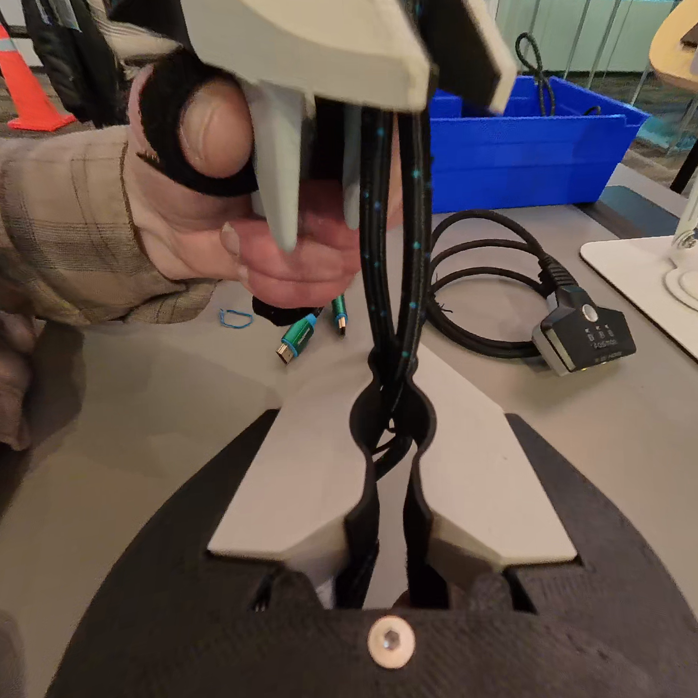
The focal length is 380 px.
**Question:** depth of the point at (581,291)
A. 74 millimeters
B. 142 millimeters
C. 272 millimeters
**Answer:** C. 272 millimeters

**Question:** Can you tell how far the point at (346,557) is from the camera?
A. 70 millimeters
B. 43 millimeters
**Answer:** A. 70 millimeters

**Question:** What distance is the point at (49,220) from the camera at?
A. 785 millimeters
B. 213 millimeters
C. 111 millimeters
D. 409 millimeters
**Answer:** B. 213 millimeters

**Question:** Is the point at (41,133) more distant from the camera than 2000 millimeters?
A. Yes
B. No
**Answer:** A. Yes

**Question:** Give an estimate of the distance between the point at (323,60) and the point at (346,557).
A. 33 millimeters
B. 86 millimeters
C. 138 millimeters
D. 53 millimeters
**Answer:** B. 86 millimeters

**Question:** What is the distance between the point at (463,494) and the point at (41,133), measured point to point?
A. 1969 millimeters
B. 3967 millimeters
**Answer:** B. 3967 millimeters

